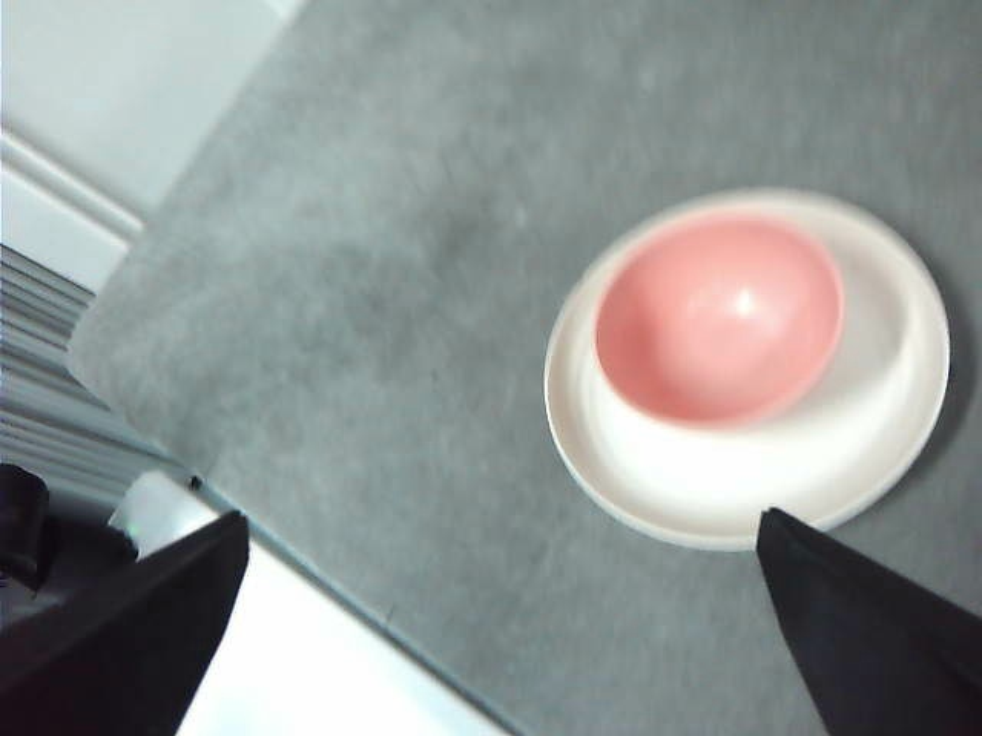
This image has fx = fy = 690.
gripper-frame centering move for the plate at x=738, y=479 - Right by 11.9 cm, down by 10.9 cm.
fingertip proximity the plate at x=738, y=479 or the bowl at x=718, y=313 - The plate.
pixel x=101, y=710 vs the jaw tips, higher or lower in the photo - Lower.
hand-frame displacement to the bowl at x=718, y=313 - Right by 12.4 cm, down by 4.5 cm, forward by 28.0 cm.
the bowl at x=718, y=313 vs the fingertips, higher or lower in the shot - Higher.
